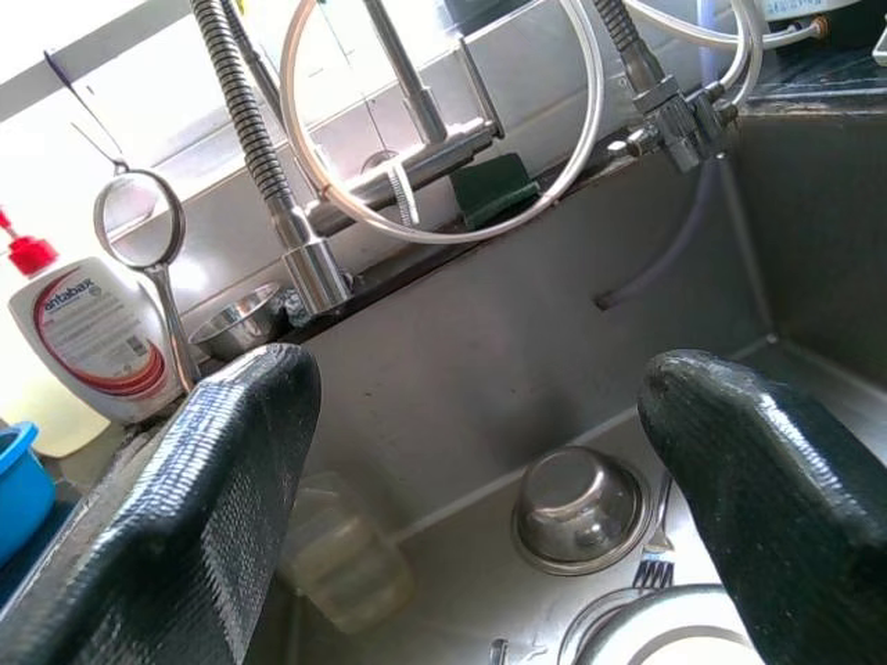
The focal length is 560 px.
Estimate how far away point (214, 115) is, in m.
0.514
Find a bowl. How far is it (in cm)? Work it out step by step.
Pixel: (251, 322)
Opposite edges: (199, 347), (278, 307)
Apparent span = √((278 - 199)² + (347 - 307)²) = 89 px
Actual span ≈ 7.1 cm
Distance from the camera = focal length · actual span / apparent span = 560 · 7.1 / 89 = 44.7 cm
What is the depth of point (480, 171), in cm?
47.7
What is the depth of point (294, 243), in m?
0.265
